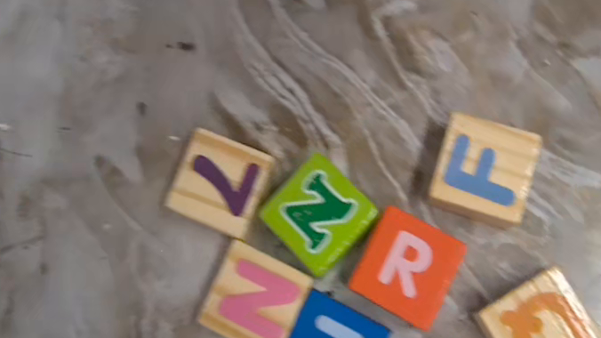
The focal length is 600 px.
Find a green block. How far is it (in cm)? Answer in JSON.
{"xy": [320, 212], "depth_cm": 19.9}
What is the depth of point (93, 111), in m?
0.236
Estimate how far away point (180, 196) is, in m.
0.210
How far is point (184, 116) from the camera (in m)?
0.231
